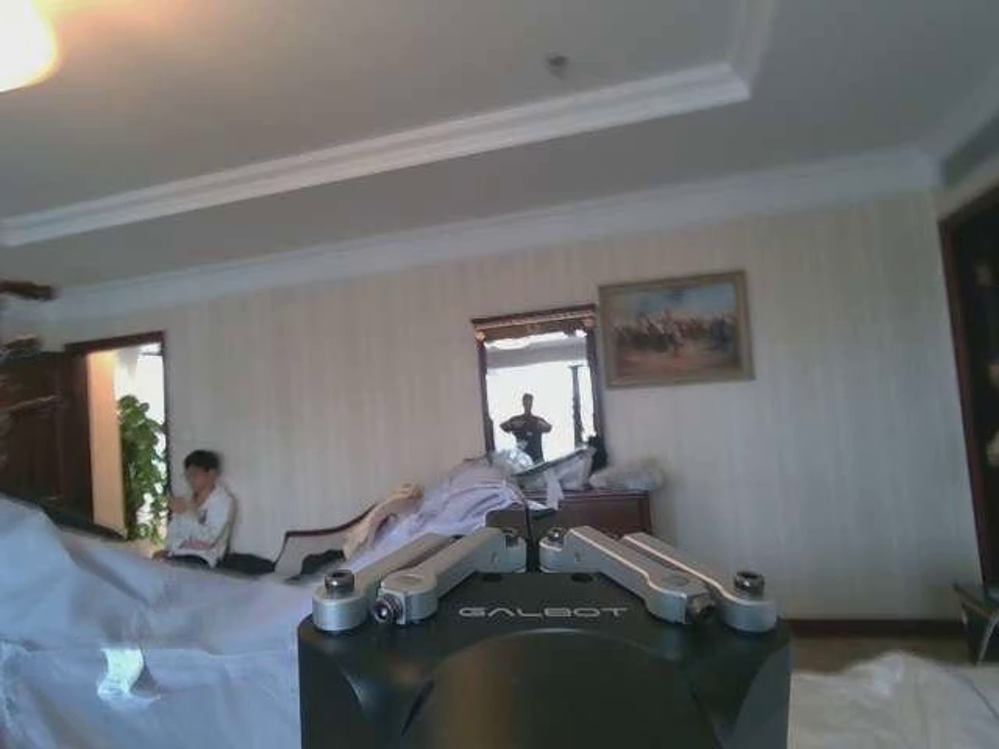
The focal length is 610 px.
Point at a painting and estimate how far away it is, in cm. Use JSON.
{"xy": [675, 326], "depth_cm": 348.3}
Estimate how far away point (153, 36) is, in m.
2.03
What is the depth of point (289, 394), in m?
4.15
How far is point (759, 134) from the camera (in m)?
2.87
